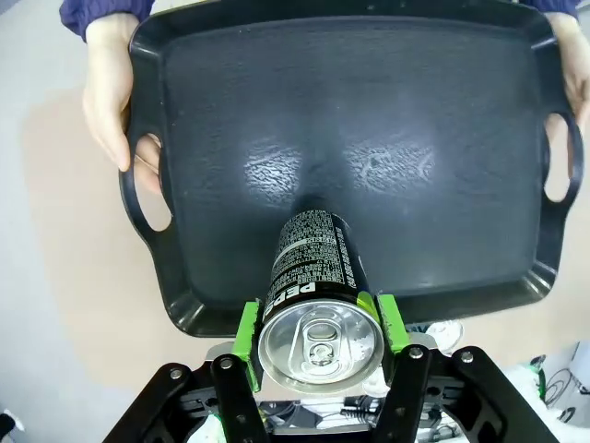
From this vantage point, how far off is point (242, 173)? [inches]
11 in
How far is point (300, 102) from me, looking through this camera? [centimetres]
27 cm
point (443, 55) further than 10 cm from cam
yep
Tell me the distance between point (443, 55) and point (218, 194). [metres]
0.24 m
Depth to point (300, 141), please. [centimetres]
28 cm
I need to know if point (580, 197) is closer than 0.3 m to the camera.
nope
